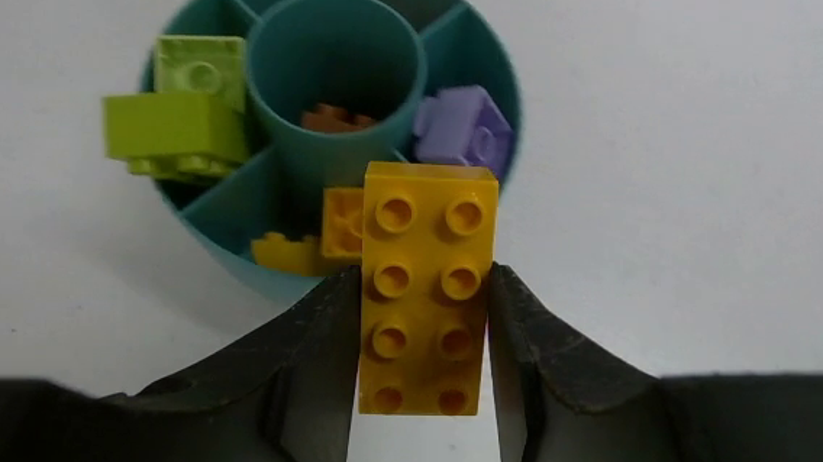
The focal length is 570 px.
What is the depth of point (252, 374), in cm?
7.8
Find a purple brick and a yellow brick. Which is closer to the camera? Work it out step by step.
Purple brick: pixel (461, 128), depth: about 20.9 cm
Yellow brick: pixel (429, 215), depth: about 13.6 cm
Comparison: 13.6 < 20.9
Closer: yellow brick
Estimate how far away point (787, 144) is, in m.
0.37
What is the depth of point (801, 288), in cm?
33.0
